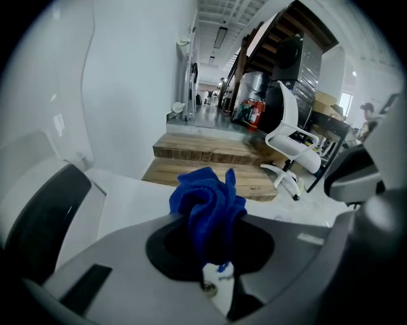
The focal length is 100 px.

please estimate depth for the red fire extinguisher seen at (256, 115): Roughly 1158 millimeters from the viewpoint.
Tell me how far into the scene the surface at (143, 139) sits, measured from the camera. 561 millimeters or so.
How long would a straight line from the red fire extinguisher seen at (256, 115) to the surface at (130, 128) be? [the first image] Looks like 1402 millimeters.
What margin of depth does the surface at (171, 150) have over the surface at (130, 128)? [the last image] 350 millimeters.
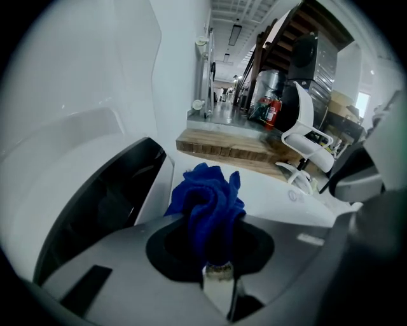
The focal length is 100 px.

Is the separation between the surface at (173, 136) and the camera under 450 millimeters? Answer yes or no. No.
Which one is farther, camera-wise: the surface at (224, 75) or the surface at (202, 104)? My answer is the surface at (224, 75).
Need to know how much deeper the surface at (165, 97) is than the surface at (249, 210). That's about 347 millimeters.
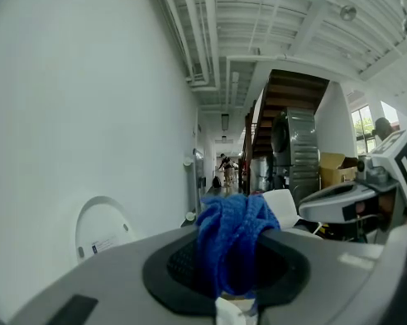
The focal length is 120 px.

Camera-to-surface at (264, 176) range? Close to 2245 millimeters.
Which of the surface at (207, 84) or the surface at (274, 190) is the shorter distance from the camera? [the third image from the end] The surface at (274, 190).
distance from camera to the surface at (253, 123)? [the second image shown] Depth: 1340 millimeters.
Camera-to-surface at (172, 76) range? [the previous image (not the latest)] Around 496 millimeters.
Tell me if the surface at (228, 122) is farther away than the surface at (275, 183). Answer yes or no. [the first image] Yes.
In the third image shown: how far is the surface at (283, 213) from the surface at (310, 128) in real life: Somewhere around 1269 millimeters.
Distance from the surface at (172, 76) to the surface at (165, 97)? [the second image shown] 188 millimeters or so.
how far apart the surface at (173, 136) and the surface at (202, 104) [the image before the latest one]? Around 660 millimeters.
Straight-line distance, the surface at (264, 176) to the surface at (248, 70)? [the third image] Roughly 2030 millimeters in a straight line.
